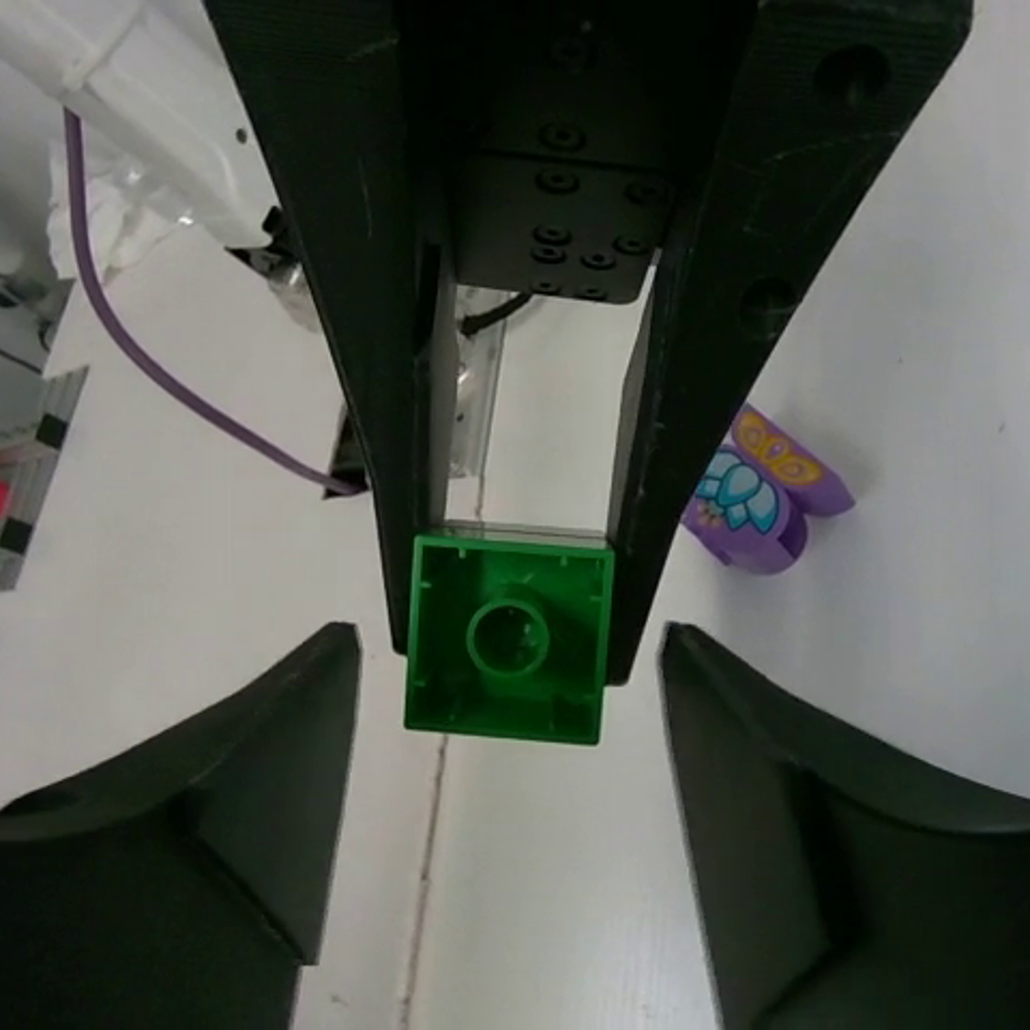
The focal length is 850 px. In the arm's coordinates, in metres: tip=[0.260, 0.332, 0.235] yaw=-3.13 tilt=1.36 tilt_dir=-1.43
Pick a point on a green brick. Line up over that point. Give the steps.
Green brick: pixel (511, 606)
Going straight down, the gripper lands at: (508, 648)
Error right in the image ≈ 0.009 m
Error up in the image ≈ 0.001 m
Image right, in the arm's axes = (cos(yaw), sin(yaw)) = (cos(-3.13), sin(-3.13)) = (-1.000, -0.012)
Image up, in the arm's axes = (-sin(yaw), cos(yaw)) = (0.012, -1.000)
Move = error right × image right + error up × image up = 0.009 × (-1.000, -0.012) + 0.001 × (0.012, -1.000) = (-0.009, -0.001) m
Goal = tip + move = (0.260, 0.332) + (-0.009, -0.001) = (0.251, 0.331) m
Distance to move = √((-0.009)² + (-0.001)²) = 0.009 m
Already lined up (within 0.02 m)? 0.009 < 0.02, so yes
